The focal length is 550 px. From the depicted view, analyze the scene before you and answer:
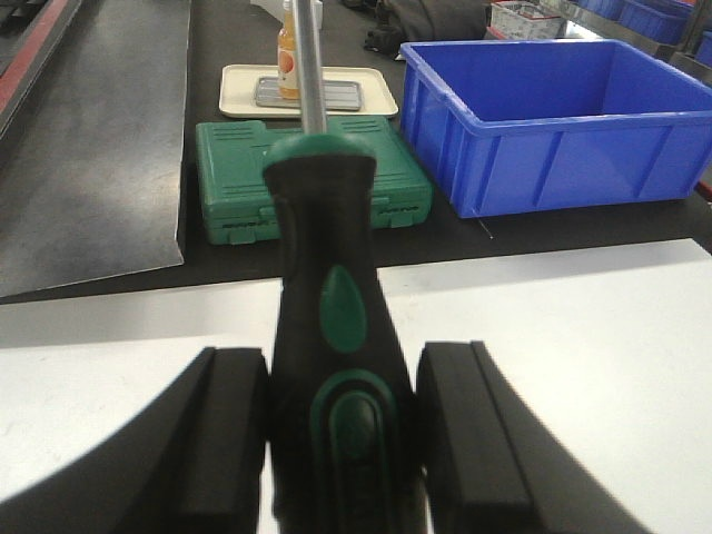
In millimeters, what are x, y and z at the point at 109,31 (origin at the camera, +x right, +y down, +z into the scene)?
(-609, -550, 1437)

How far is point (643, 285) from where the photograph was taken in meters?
0.850

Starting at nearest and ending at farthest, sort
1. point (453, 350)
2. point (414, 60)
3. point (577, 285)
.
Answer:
point (453, 350) → point (577, 285) → point (414, 60)

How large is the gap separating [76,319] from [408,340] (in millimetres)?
439

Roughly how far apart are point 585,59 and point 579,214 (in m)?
0.386

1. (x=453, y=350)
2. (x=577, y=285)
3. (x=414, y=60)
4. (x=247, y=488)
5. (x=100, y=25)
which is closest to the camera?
(x=247, y=488)

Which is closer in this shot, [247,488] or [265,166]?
[247,488]

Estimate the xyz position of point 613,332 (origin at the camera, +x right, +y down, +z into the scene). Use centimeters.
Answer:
(37.5, 12.4, 76.9)

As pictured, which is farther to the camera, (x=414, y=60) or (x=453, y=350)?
(x=414, y=60)

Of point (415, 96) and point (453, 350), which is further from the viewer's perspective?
point (415, 96)

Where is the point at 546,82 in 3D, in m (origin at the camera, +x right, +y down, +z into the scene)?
(0.416, -0.329, 1.134)

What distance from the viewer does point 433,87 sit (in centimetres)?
88.5

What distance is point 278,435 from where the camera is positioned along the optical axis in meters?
0.103

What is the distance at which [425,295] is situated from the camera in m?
0.803

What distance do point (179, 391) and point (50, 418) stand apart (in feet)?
2.014

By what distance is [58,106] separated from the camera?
1085 millimetres

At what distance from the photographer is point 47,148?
3.131 ft

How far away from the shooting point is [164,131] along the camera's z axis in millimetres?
990

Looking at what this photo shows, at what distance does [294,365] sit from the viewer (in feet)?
0.339

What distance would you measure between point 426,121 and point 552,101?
36.2cm

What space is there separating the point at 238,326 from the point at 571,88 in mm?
864

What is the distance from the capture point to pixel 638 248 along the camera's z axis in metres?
0.924

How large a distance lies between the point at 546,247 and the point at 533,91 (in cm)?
40.2
